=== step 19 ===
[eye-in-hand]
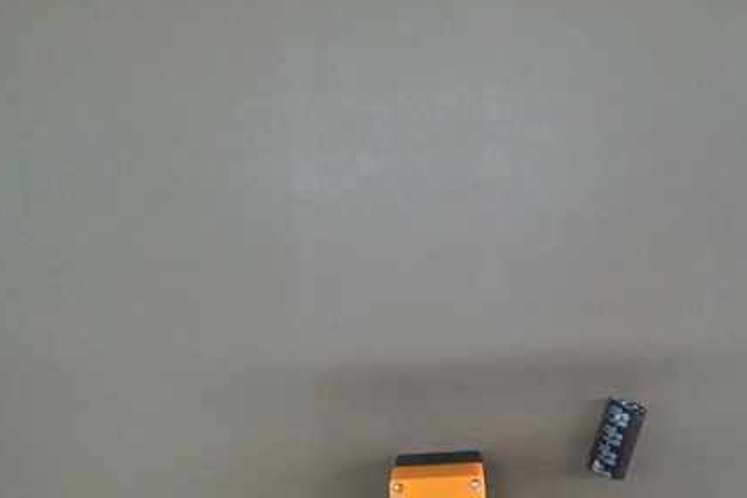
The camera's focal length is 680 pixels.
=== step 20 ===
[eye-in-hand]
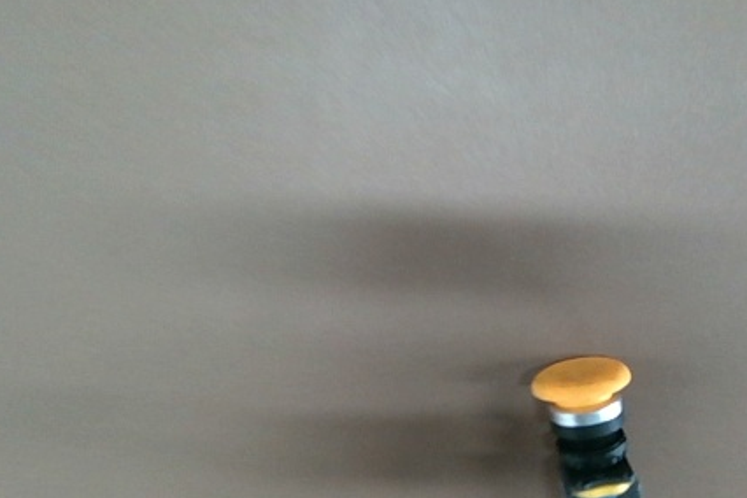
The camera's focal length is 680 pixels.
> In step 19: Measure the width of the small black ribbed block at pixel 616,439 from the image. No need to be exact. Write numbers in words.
thirty-three millimetres
